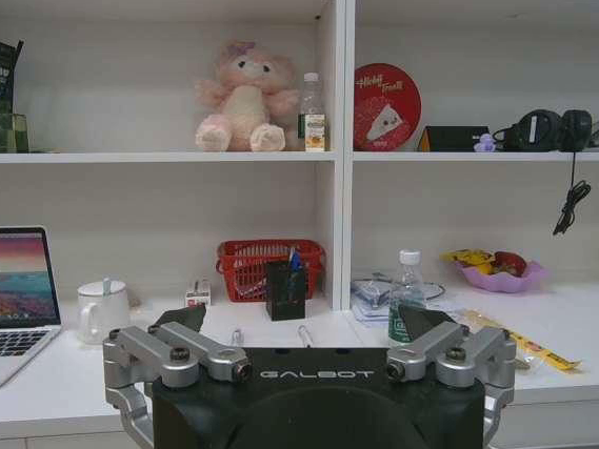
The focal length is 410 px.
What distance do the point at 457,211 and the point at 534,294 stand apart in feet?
0.94

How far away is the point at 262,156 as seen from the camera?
83.4cm

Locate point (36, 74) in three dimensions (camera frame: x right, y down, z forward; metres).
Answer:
(-0.644, -0.369, 0.971)

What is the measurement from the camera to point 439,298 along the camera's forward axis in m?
0.97

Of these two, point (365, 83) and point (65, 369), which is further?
point (365, 83)

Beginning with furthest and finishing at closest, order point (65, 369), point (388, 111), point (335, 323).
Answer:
point (388, 111), point (335, 323), point (65, 369)

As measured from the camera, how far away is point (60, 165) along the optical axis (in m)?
1.01

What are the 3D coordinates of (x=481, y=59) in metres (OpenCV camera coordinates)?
(0.490, -0.445, 1.116)

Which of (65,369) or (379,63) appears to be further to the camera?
(379,63)

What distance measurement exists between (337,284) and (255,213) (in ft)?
1.04

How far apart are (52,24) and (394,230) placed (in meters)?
1.02

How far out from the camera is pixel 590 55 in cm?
115.4

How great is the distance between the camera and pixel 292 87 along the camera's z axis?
1009 millimetres

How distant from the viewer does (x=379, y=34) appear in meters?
1.07

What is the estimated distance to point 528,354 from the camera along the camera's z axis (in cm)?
71.2

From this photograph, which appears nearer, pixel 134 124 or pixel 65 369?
pixel 65 369

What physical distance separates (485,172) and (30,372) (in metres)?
1.15

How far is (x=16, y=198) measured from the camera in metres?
1.01

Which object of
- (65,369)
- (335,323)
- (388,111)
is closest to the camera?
(65,369)

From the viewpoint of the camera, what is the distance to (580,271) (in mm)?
1242

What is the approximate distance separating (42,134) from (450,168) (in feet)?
3.49

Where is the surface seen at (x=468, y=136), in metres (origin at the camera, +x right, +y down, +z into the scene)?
(0.429, -0.225, 1.057)

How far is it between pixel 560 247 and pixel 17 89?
153.3 centimetres
